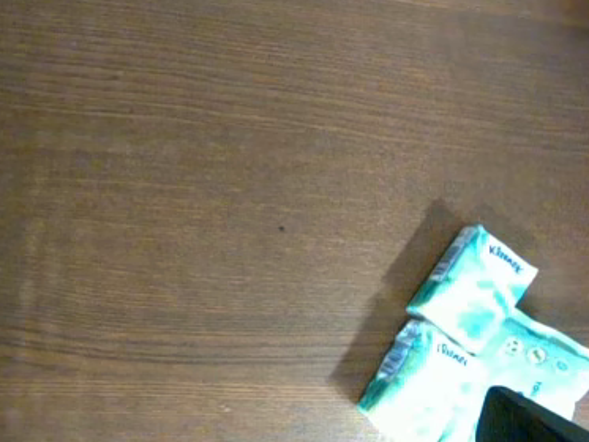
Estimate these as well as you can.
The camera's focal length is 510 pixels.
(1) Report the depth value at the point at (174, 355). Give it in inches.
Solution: 13.1
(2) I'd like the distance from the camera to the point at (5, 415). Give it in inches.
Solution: 11.9
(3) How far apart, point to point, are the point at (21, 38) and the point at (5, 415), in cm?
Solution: 24.6
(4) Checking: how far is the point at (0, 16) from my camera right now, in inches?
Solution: 12.5
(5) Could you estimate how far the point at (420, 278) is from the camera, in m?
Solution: 0.385
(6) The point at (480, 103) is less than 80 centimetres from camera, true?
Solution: Yes
